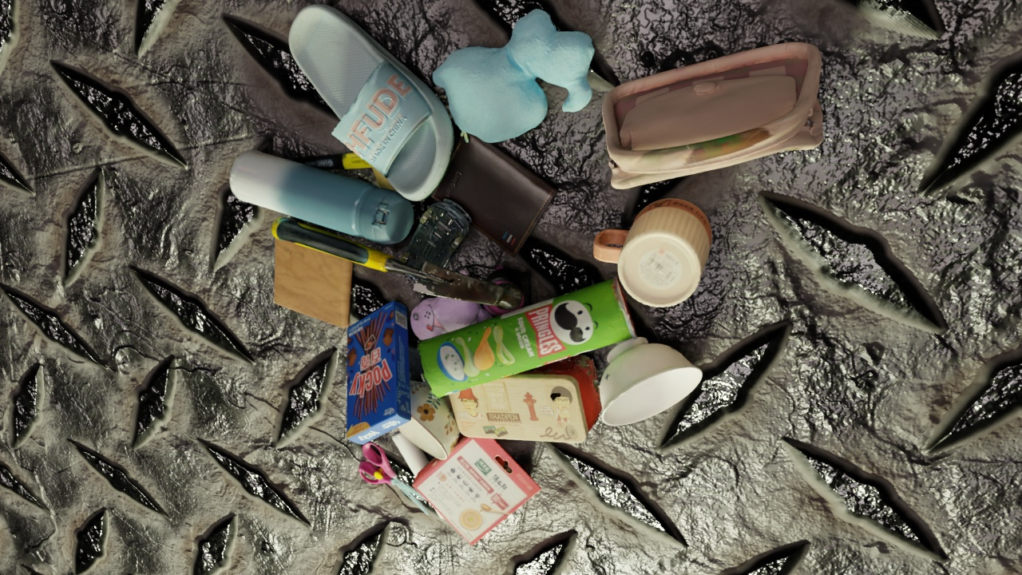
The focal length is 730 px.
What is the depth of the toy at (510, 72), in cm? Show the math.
Edge pixels: (451, 115), (592, 41)
Actual size parallel to the image plane ≈ 16.2 cm
Size in pixels = √((592 − 451)² + (115 − 41)²) = 159 px
Depth = focal length × actual size ÷ size in pixels = 730 × 16.2 ÷ 159 = 74.4 cm
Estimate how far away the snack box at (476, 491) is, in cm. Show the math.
Edge pixels: (428, 463), (490, 530)
Actual size parallel to the image plane ≈ 11.8 cm
Size in pixels = √((490 − 428)² + (530 − 463)²) = 91 px
Depth = focal length × actual size ÷ size in pixels = 730 × 11.8 ÷ 91 = 94.7 cm
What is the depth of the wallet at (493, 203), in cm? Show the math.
Edge pixels: (450, 161), (539, 220)
Actual size parallel to the image plane ≈ 11.9 cm
Size in pixels = √((539 − 450)² + (220 − 161)²) = 107 px
Depth = focal length × actual size ÷ size in pixels = 730 × 11.9 ÷ 107 = 81.2 cm
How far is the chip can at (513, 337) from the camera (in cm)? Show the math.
Edge pixels: (423, 372), (627, 307)
Actual size parallel to the image plane ≈ 23.5 cm
Size in pixels = √((627 − 423)² + (372 − 307)²) = 214 px
Depth = focal length × actual size ÷ size in pixels = 730 × 23.5 ÷ 214 = 80.2 cm
